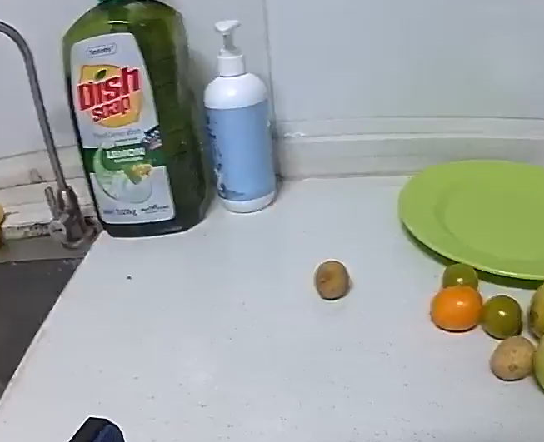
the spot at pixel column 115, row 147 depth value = 45 cm.
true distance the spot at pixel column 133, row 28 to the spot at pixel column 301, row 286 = 26 cm.
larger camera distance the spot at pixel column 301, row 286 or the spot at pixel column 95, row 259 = The spot at pixel column 95, row 259.
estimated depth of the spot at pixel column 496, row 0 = 47 cm.
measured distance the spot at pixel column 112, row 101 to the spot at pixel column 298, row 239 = 21 cm.
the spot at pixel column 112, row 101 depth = 43 cm.
